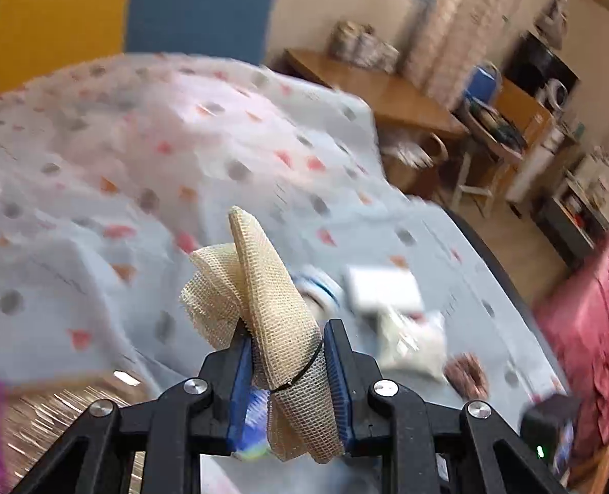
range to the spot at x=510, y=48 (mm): 1340
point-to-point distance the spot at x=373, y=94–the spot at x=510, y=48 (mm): 1402
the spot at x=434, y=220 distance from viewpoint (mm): 548
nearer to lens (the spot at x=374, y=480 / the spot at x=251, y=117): spot at x=374, y=480
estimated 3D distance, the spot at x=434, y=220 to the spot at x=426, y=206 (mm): 45
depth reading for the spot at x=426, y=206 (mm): 580
